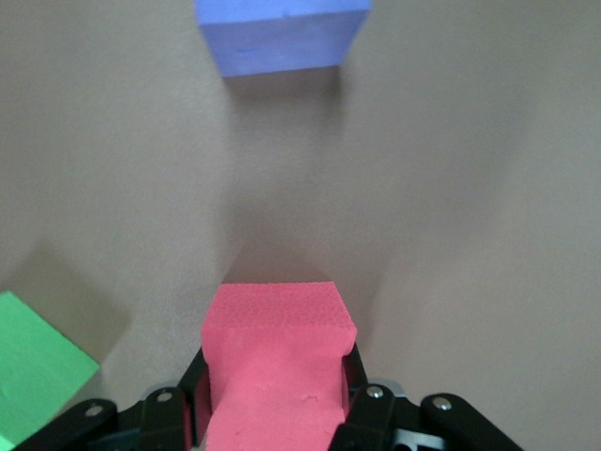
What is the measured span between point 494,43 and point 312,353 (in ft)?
0.58

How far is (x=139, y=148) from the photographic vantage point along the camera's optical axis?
180 mm

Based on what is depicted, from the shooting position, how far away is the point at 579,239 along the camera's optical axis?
20.2 centimetres

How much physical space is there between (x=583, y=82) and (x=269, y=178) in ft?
0.57

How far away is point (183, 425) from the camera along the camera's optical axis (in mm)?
95

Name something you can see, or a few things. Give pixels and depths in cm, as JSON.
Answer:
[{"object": "red cube", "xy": [274, 362], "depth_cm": 13.7}, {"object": "purple block", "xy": [282, 33], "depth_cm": 13.7}, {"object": "green block", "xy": [33, 376], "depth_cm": 15.2}]

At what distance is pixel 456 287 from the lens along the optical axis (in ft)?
0.66

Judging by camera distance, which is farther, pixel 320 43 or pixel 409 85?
pixel 409 85

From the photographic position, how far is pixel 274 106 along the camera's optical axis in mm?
182

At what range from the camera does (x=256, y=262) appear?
191 millimetres

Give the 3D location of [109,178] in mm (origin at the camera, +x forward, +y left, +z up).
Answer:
(180, 96, 24)

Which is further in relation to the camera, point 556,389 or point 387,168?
point 556,389

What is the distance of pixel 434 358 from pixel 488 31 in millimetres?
177

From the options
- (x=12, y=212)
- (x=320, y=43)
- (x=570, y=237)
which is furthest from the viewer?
(x=570, y=237)

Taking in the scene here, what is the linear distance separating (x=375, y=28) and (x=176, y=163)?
0.12 m

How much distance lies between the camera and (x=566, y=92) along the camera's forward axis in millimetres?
191

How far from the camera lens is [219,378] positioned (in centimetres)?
13.7

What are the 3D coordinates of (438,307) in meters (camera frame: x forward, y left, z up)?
(0.202, -0.075, -0.045)
